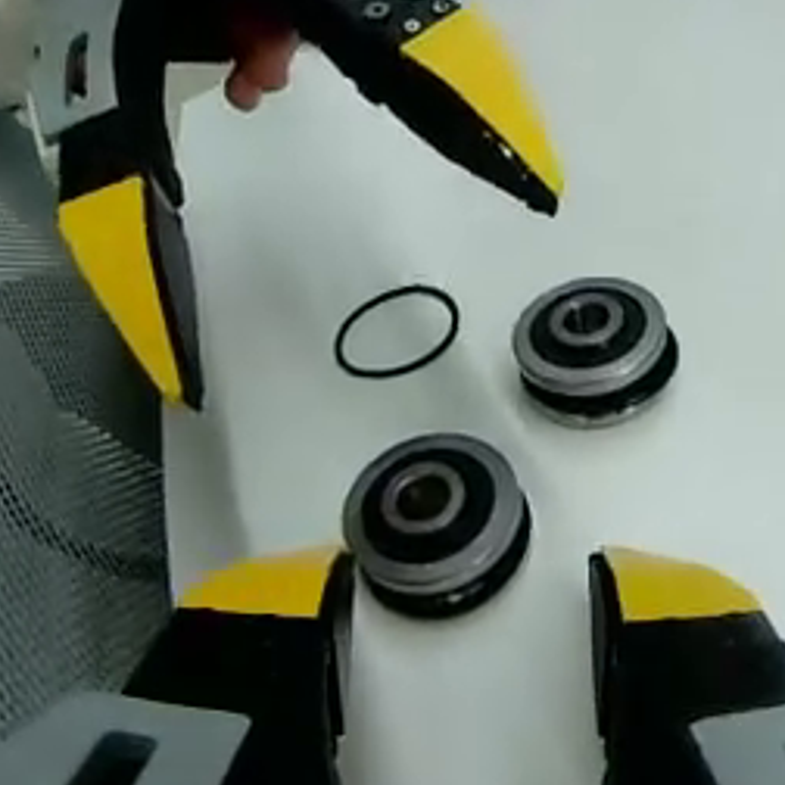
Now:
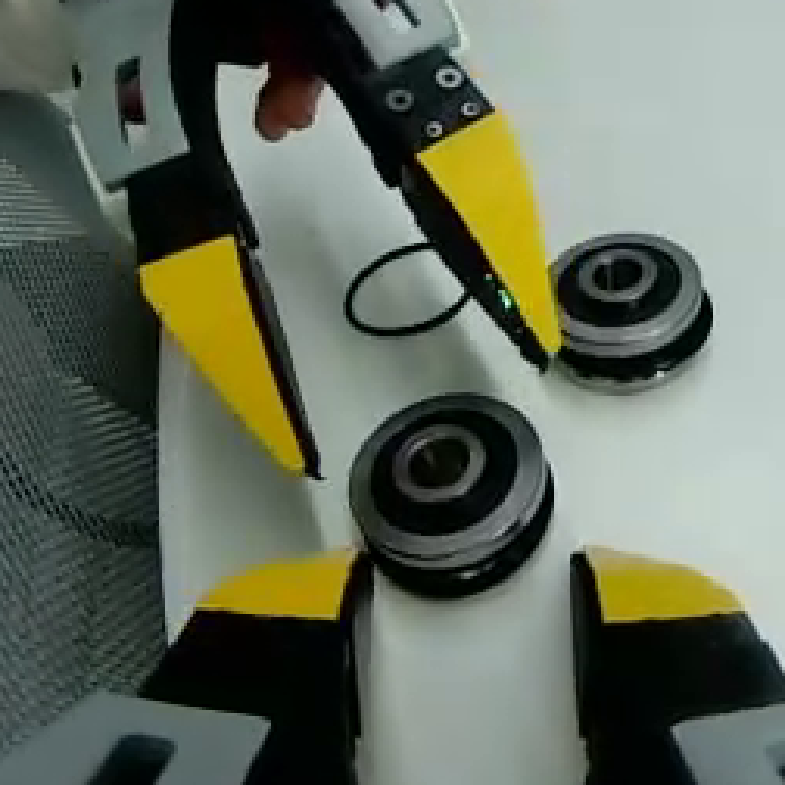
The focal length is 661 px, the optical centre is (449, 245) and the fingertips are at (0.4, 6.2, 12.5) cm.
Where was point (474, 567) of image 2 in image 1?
[459, 591]
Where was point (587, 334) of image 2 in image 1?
[558, 376]
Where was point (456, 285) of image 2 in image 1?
[437, 329]
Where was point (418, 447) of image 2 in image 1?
[404, 483]
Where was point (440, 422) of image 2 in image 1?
[424, 460]
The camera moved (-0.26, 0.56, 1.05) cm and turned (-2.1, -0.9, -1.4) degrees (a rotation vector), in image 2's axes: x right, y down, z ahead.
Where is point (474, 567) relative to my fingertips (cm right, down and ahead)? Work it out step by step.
Same point in image 1: (459, 591)
Lens distortion: too large to triangulate
Depth ≈ 11.5 cm
Right of the camera ≈ 0.5 cm
Down from the camera ≈ 6.1 cm
From the fingertips = (right, down, depth) - fingertips = (0.5, 6.1, 11.5) - (0.4, 6.2, 12.5) = (0.1, -0.1, -1.0) cm
Would closing now pinch that exact spot? yes
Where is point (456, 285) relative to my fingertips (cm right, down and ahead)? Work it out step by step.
Same point in image 1: (437, 329)
Lens distortion: too large to triangulate
Depth ≈ 20.7 cm
Right of the camera = (x - centre x) * depth / focal length = (456 - 449) * 20.7 / 661 = 0.2 cm
Down from the camera = (y - centre y) * depth / focal length = (285 - 245) * 20.7 / 661 = 1.3 cm
From the fingertips = (right, down, depth) - fingertips = (0.2, 1.3, 20.7) - (0.4, 6.2, 12.5) = (-0.2, -4.9, 8.2) cm
Would closing now pinch that exact spot? no
